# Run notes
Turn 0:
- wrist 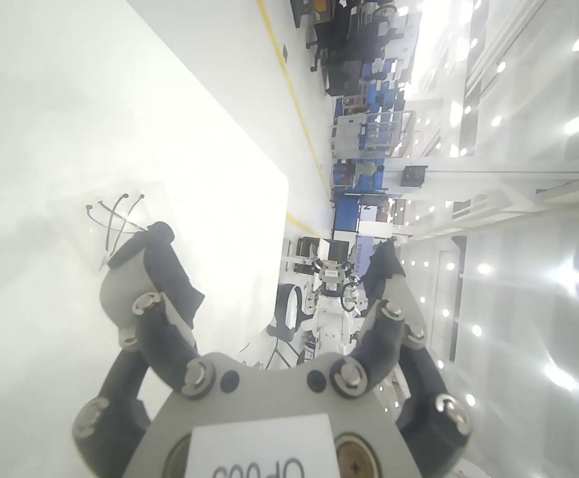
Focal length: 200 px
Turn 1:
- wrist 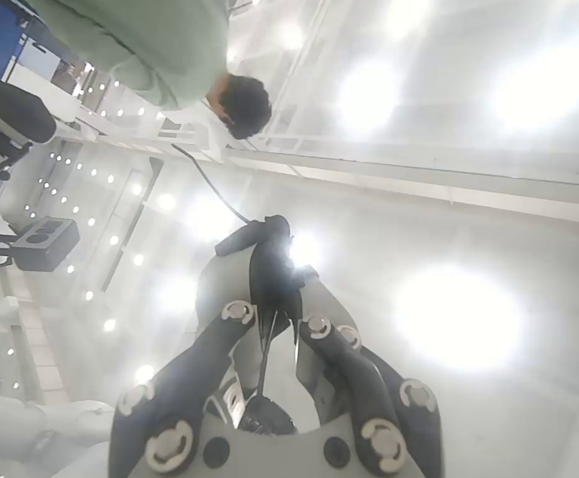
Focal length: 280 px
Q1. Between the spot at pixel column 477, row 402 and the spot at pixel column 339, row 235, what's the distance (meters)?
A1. around 3.33 meters

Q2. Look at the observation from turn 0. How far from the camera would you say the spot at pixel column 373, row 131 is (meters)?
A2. around 4.67 meters

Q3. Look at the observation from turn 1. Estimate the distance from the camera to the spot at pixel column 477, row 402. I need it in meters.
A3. around 4.10 meters

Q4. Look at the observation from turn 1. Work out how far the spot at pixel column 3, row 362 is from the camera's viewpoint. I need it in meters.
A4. around 4.67 meters

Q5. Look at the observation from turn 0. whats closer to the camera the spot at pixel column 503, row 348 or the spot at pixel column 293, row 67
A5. the spot at pixel column 293, row 67

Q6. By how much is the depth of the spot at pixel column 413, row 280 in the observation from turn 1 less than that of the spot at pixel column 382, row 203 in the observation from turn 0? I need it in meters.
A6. 0.87 meters

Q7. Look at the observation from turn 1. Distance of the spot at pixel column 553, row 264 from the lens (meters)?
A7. around 4.08 meters

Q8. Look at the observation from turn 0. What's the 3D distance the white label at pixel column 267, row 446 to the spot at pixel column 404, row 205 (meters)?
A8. around 7.12 meters

